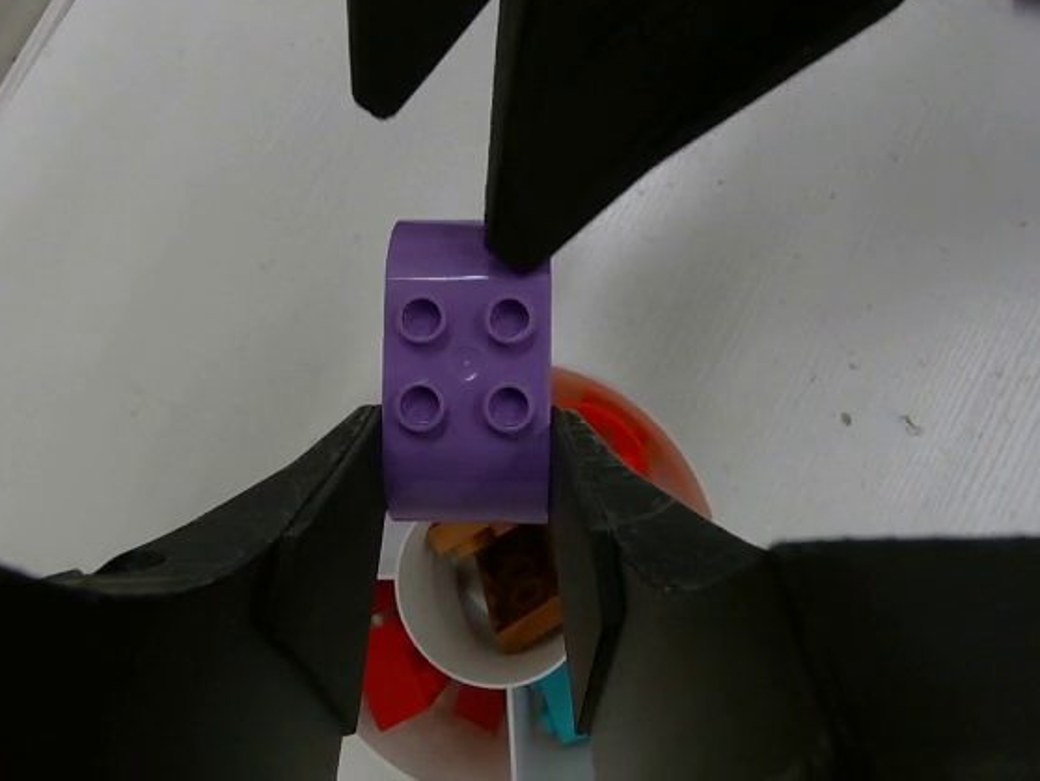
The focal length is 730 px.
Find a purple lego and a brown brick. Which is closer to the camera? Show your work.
Purple lego: at (465, 386), depth: about 13.7 cm
Brown brick: at (520, 586), depth: about 25.8 cm
Comparison: 13.7 < 25.8
Answer: purple lego
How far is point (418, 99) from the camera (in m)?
0.39
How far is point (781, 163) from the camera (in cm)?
35.6
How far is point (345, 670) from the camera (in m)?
0.10
